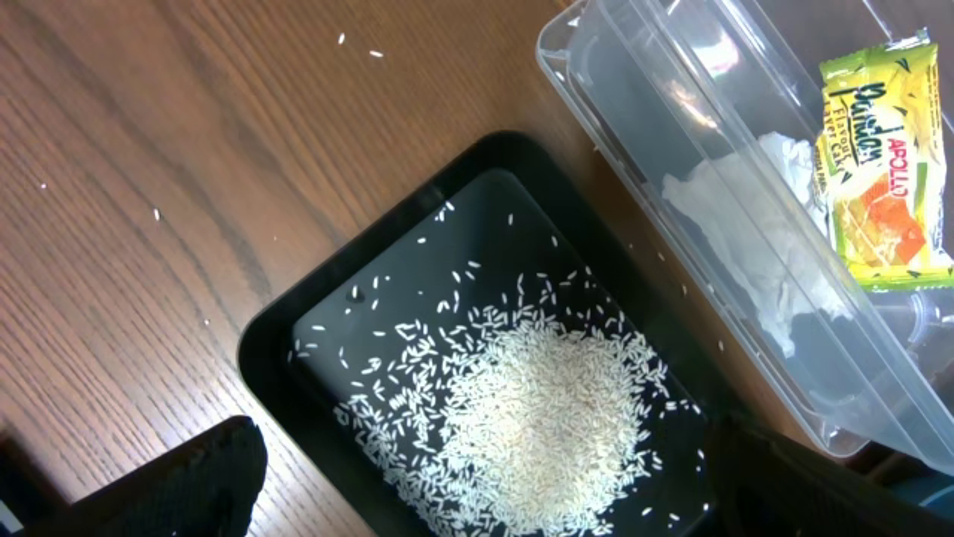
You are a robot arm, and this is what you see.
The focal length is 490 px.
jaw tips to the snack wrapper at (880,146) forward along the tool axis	19 centimetres
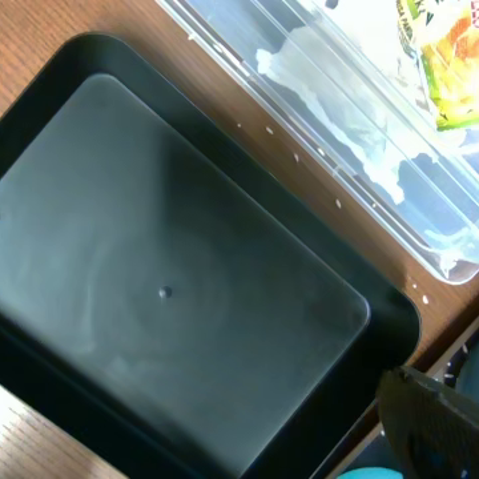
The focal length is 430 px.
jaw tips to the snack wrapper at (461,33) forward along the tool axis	19 centimetres
